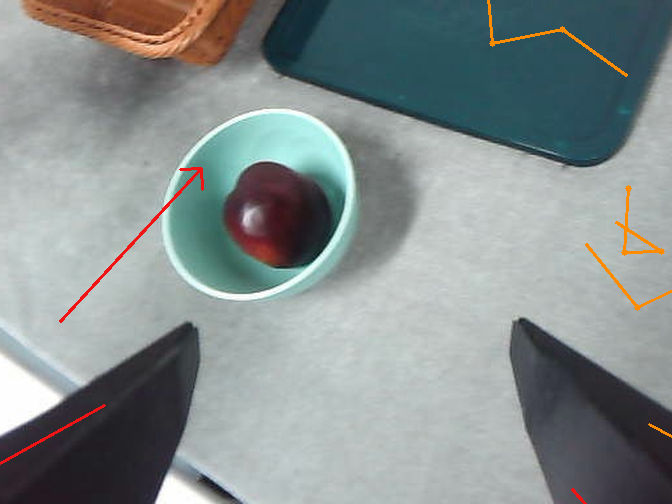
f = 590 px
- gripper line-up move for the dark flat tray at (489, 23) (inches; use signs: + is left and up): (-3.6, +1.5)
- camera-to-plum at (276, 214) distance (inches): 12.9
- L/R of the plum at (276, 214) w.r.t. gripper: left
